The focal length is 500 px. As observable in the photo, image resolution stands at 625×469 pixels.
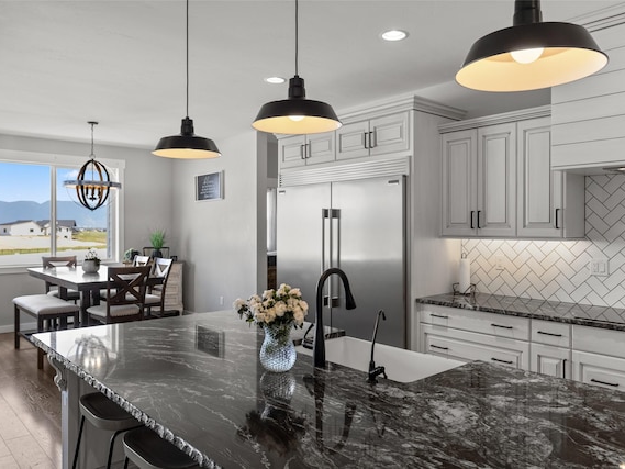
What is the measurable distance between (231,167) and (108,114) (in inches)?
66.6

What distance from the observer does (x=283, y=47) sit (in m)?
3.20

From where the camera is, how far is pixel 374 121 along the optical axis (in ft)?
13.2

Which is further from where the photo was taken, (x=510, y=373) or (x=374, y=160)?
(x=374, y=160)

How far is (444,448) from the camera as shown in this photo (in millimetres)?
1167

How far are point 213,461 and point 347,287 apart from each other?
79 cm

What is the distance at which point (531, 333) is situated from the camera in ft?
9.84

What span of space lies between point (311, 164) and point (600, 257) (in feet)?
8.10

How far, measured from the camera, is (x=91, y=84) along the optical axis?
160 inches

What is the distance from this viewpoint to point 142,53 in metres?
3.34

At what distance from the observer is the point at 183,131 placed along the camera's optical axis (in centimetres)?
266

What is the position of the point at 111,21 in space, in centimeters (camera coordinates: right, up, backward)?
(-114, 121, -284)

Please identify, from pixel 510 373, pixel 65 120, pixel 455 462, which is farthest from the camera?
pixel 65 120

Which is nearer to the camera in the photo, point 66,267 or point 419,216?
point 419,216

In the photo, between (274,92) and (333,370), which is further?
(274,92)

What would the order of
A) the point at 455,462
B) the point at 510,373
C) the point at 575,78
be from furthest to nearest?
the point at 510,373 > the point at 575,78 > the point at 455,462

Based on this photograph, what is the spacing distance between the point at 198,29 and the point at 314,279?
7.32 ft

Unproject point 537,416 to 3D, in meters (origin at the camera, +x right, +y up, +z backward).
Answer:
(0.63, -0.51, -1.37)

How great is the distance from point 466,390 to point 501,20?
7.01ft

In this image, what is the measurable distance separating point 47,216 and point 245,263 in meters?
2.90

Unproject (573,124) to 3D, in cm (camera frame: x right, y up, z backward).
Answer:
(147, 62, -276)

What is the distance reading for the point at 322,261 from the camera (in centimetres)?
425

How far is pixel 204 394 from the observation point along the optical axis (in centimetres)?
156
